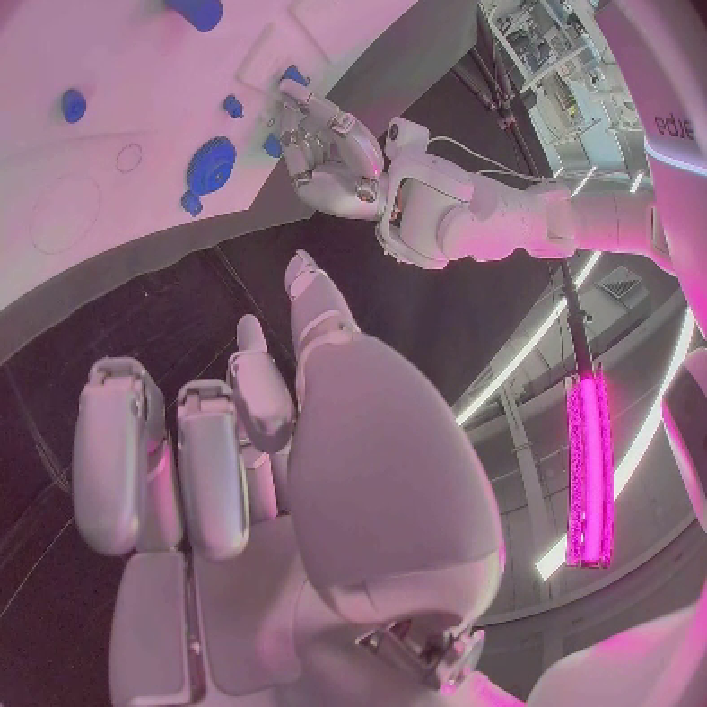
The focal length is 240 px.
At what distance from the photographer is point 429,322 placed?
1.11 metres

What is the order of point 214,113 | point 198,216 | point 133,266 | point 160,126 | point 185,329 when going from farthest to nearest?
point 185,329 → point 198,216 → point 133,266 → point 214,113 → point 160,126

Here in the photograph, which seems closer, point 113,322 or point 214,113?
point 214,113

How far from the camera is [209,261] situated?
71.6cm

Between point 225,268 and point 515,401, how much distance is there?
3257 mm

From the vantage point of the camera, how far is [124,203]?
0.14 meters

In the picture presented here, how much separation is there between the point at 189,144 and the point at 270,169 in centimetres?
19.0

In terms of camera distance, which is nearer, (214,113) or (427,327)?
(214,113)

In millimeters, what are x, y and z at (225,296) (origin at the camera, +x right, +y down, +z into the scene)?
(-455, -169, 779)

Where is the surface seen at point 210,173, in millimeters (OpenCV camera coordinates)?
(-144, -156, 199)

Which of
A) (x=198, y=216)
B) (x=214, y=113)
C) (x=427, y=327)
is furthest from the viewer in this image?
(x=427, y=327)

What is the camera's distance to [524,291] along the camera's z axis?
1.21 m

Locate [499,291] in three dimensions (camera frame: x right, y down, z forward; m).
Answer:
(0.774, -0.263, 1.151)

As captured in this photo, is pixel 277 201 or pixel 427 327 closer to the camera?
pixel 277 201

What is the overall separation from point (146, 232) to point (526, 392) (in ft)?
11.68

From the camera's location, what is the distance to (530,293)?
122.4 cm

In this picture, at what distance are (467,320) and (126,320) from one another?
1395mm

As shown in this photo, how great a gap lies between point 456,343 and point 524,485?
171.0cm

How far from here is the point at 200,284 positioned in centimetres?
70.8

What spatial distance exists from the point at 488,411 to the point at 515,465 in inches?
23.48

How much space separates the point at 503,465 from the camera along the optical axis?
2.41 m

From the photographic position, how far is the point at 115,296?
463 millimetres

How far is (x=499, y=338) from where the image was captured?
1.26m
